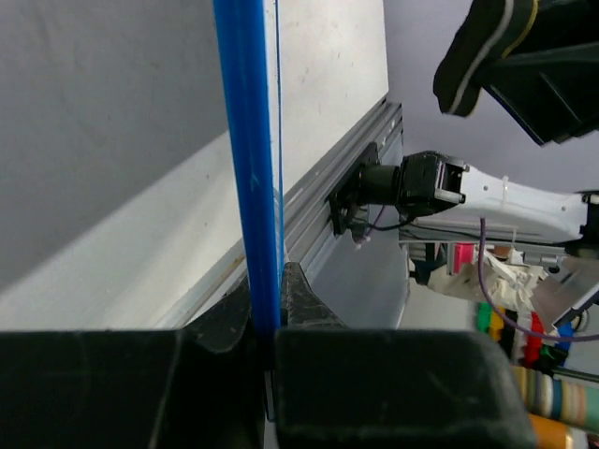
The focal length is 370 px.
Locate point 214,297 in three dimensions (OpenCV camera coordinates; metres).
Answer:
(-0.066, 0.059, 0.312)

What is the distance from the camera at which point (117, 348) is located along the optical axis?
0.110ft

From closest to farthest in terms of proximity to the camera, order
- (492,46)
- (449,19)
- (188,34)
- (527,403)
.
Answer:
(492,46), (188,34), (449,19), (527,403)

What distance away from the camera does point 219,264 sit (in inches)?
12.30

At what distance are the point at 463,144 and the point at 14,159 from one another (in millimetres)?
779

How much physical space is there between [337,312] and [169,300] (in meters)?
0.356

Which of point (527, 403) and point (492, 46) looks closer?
point (492, 46)

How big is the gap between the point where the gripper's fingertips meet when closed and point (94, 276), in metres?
0.127

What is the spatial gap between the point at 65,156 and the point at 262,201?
0.577ft

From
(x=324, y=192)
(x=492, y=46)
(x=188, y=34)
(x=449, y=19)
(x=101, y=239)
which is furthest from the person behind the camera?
(x=449, y=19)

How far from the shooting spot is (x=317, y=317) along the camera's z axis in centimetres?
8.8

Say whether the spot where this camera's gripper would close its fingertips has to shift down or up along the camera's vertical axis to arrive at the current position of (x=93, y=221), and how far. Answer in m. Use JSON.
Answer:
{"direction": "up", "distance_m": 0.021}

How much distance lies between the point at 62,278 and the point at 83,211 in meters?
0.037

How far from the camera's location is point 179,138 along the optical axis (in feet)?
0.848

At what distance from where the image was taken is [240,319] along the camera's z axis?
87mm

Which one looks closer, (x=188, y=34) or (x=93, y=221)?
(x=93, y=221)

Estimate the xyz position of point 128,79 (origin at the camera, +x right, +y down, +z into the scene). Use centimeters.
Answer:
(-9.8, -8.9, 21.9)

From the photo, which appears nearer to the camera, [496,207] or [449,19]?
[496,207]

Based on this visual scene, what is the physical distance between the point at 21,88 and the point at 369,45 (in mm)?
531

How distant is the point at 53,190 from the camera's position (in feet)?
0.616

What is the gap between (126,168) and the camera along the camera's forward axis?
22.4 cm

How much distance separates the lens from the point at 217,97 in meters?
0.289

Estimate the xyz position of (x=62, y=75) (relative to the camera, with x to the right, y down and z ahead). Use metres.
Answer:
(-0.118, -0.078, 0.186)

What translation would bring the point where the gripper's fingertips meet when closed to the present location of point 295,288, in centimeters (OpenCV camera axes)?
(0.6, 0.1, -3.9)

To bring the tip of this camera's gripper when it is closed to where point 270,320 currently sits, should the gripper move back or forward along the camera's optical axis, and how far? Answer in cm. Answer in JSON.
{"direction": "back", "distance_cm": 6.7}

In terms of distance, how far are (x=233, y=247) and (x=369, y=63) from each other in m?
0.425

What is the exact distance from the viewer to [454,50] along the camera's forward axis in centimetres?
21.3
